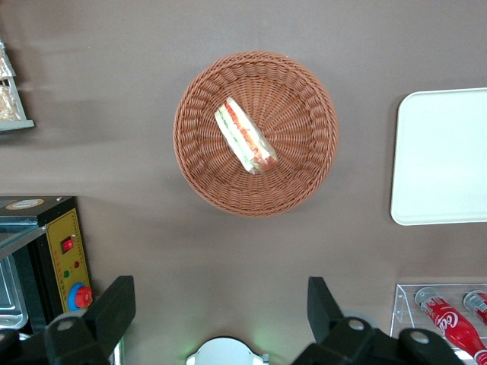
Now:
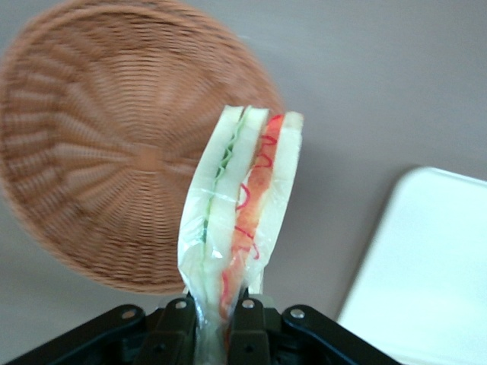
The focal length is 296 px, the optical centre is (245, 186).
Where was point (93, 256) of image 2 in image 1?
[237, 203]
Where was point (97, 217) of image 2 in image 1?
[231, 182]
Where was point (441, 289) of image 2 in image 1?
[450, 166]
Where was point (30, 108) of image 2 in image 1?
[189, 128]
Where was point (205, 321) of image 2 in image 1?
moved
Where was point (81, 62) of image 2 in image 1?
[208, 97]
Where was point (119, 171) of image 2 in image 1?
hidden
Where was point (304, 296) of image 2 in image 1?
[365, 197]
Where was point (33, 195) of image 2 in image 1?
[198, 176]
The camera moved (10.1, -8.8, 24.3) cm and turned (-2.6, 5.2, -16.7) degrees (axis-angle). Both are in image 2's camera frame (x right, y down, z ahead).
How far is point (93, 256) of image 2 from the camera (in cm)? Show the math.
Same point in image 1: (237, 203)
Lens distortion: small
With the camera's turn undone = (237, 203) rotated by (2.6, -5.2, 16.7) degrees = (208, 183)
Parallax in x = 208 - 93 = 115 px
Pixels from centre = 208 - 245 = -37 px
Depth = (focal length * move right - pixels from centre * move ahead) / parallax = (296 * 10.1 - (-37) * 24.3) / 115 = (2989.6 - (-899.1)) / 115 = 3888.7 / 115 = 33.8 cm
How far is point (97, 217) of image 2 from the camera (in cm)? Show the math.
Same point in image 1: (231, 182)
Lens distortion: small
With the camera's turn undone = (231, 182) rotated by (2.6, -5.2, 16.7) degrees = (208, 161)
Parallax in x = 208 - 97 = 111 px
Pixels from centre = 208 - 245 = -37 px
Depth = (focal length * move right - pixels from centre * move ahead) / parallax = (296 * 10.1 - (-37) * 24.3) / 111 = (2989.6 - (-899.1)) / 111 = 3888.7 / 111 = 35.0 cm
